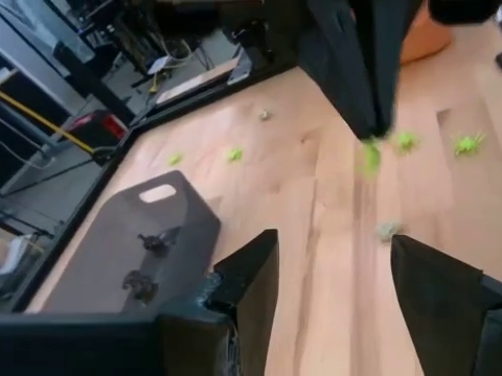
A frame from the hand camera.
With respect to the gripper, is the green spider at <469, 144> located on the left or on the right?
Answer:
That's right.
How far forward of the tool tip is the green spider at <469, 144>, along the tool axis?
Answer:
8.5 in from the fingertips.
